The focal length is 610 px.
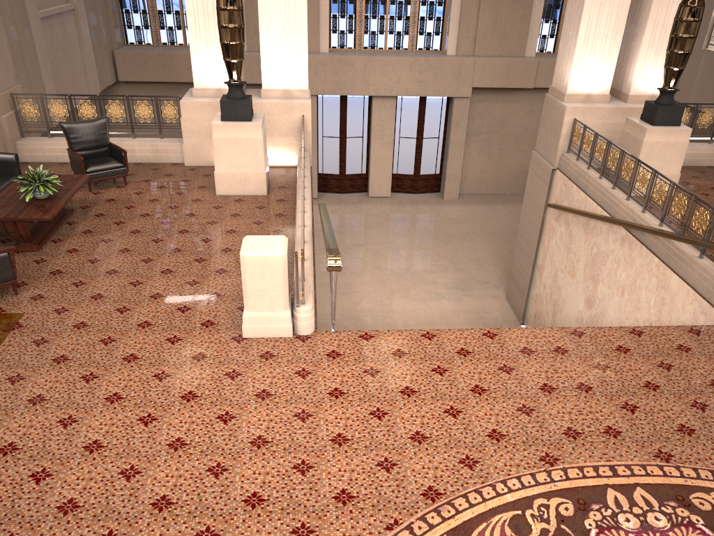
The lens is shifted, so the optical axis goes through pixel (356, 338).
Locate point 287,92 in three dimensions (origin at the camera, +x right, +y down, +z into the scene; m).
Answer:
(-1.06, -3.75, 9.37)

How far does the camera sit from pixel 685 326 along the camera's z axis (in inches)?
230

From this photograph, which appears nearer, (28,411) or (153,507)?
(153,507)

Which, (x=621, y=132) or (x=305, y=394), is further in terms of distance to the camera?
(x=621, y=132)

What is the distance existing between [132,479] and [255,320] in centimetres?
184

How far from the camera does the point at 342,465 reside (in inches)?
163

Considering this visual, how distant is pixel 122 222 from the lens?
7.61 meters

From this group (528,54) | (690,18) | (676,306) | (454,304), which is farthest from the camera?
(528,54)

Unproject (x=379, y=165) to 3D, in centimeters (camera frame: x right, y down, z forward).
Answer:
(62, -472, 1674)

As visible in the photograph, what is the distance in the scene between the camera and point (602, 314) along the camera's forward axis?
27.9ft

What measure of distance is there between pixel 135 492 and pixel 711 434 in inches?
161

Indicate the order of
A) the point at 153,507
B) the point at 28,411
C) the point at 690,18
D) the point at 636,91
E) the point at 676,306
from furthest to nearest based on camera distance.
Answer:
the point at 636,91, the point at 690,18, the point at 676,306, the point at 28,411, the point at 153,507

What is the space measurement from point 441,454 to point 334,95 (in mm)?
13749

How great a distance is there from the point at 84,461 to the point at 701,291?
6.04 metres

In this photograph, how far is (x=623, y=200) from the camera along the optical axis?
804 cm

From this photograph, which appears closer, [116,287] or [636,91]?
[116,287]

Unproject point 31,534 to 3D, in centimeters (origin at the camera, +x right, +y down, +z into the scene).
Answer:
(-191, 115, 361)

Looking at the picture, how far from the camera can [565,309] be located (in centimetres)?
973

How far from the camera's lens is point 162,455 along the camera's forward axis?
4.19m

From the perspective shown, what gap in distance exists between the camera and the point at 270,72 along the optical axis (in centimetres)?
921

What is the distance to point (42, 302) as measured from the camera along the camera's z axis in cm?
589

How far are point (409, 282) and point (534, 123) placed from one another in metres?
7.19

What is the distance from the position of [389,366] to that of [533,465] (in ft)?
4.85
